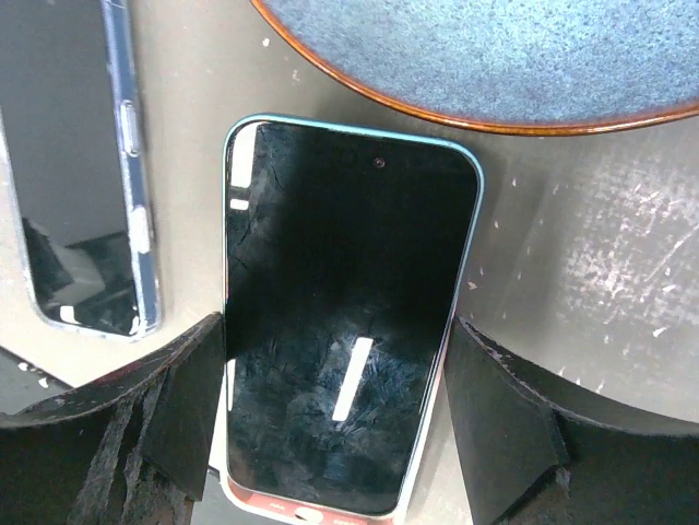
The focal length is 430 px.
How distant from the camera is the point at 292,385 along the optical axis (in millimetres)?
141

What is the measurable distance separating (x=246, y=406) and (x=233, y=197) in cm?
7.1

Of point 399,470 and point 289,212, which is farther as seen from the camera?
point 399,470

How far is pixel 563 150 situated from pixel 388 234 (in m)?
0.059

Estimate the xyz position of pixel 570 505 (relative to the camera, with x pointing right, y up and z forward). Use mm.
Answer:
(35, -38, 67)

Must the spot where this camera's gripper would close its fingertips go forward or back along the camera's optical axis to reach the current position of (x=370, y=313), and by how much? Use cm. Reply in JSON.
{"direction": "back", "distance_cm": 1.9}

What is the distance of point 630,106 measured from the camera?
96 millimetres

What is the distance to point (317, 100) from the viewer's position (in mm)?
148

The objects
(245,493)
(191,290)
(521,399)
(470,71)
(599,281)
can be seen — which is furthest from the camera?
(191,290)

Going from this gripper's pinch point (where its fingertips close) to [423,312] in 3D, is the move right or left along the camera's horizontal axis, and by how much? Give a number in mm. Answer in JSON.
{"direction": "right", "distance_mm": 26}

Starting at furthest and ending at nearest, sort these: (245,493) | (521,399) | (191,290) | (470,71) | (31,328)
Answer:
(31,328), (191,290), (245,493), (470,71), (521,399)

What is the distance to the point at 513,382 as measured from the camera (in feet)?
0.291

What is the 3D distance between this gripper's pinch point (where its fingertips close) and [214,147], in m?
0.084

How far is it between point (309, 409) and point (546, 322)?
3.28 inches

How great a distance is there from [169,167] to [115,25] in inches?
2.13

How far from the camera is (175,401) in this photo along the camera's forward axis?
0.094m

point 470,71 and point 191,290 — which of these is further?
point 191,290

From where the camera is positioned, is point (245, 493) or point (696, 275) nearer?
point (696, 275)

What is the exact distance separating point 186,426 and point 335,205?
68 millimetres

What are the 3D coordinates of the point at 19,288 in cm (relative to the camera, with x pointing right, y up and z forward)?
(-17.8, -1.2, 22.7)

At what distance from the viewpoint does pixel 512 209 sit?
0.135 metres

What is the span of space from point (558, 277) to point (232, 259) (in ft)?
0.336

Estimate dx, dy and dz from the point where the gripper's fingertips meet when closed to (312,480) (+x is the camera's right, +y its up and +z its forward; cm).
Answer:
(-0.9, -5.7, 0.3)

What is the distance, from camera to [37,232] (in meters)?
0.199

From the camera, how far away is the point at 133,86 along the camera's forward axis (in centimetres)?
16.7

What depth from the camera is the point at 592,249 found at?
0.425ft

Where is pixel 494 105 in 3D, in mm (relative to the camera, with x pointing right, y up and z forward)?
(36, 40, 106)
